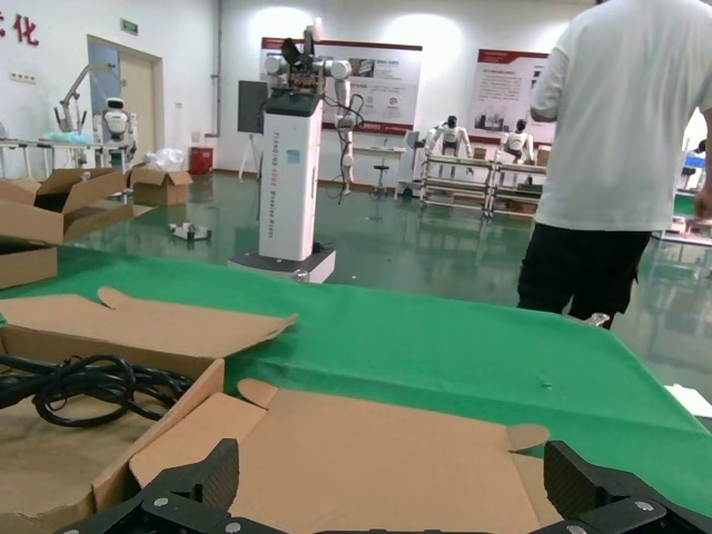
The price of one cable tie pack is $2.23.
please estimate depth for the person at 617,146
1.23 m.
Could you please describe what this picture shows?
The picture shows a robotics lab seen from above a green-covered table with open cardboard boxes, with robots and a person in a white shirt in the background.
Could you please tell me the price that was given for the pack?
It is $2.23.
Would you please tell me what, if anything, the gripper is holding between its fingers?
The gripper is not holding anything between its fingers.
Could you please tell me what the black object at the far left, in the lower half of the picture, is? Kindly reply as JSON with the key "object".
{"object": "bundled black cable"}
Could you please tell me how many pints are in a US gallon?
There are 8 pints in a US gallon.
